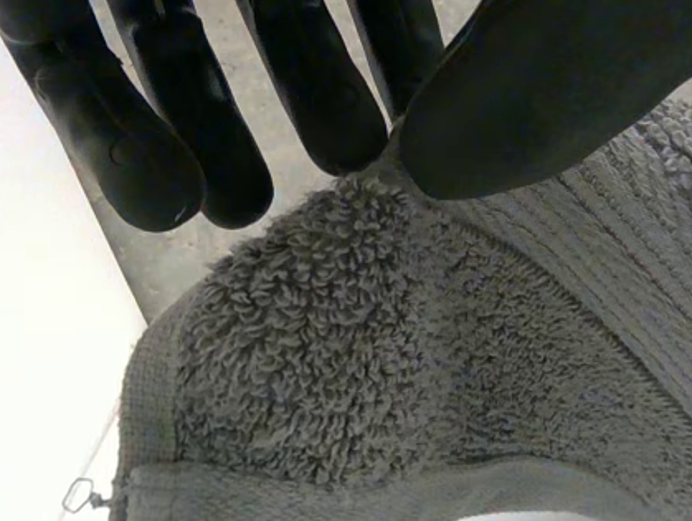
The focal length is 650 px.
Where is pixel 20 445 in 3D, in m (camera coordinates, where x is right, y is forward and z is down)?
(-0.184, 0.369, 0.105)

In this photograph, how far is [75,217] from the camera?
1.776 feet

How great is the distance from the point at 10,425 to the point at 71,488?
6.0cm

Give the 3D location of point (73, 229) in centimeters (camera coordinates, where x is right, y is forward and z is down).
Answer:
(-22.6, 53.4, -2.6)

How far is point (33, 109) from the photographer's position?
53.2 centimetres

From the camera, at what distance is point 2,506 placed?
1.104ft

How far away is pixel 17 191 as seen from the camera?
18.16 inches

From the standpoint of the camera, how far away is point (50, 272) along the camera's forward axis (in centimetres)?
47.0

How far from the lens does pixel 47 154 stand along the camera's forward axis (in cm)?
52.8

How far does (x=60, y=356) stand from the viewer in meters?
0.444

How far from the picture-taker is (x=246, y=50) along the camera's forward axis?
562 millimetres

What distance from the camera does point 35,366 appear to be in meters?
0.410

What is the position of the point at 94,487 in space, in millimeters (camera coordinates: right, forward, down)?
(-151, 394, 136)
